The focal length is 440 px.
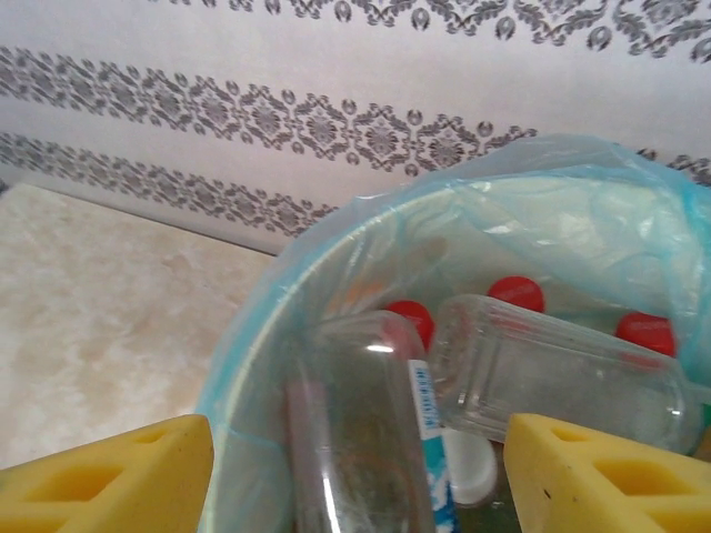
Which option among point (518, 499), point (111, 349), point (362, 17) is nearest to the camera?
point (518, 499)

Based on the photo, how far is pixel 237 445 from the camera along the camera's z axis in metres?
0.146

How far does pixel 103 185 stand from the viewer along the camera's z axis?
0.630 m

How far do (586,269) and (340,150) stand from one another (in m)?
0.266

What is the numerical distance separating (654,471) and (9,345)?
2.128 ft

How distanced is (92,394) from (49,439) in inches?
2.16

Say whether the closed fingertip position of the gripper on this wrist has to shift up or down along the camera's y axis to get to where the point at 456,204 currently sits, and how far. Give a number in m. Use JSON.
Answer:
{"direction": "up", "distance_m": 0.068}

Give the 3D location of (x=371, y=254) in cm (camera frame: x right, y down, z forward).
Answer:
(0.8, -0.8, 20.8)

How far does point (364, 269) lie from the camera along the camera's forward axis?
0.210 m

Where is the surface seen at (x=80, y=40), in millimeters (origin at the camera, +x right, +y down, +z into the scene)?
(-280, -235, 440)

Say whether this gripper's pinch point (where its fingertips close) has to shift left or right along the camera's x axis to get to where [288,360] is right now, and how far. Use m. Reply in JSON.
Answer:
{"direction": "left", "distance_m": 0.028}

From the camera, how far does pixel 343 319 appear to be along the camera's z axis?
0.202 metres

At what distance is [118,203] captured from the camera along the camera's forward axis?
655 millimetres

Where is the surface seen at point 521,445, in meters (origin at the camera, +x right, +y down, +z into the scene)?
(0.033, 0.034, 0.085)

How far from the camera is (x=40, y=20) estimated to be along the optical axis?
438 mm

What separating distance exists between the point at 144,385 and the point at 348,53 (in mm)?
397

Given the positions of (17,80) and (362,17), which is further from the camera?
(17,80)

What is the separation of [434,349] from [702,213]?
0.134 metres

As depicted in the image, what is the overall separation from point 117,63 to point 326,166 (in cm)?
24.0

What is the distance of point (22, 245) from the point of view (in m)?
0.622

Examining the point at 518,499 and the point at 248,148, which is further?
the point at 248,148

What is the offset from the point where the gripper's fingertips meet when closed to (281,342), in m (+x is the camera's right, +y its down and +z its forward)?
(-0.030, -0.007, 0.082)

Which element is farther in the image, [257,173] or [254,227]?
[254,227]

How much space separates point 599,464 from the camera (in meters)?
0.069

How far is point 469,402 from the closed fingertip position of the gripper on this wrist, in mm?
124

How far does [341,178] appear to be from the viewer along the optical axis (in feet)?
1.485

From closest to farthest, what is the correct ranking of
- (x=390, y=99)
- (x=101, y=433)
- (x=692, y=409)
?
(x=692, y=409) < (x=390, y=99) < (x=101, y=433)
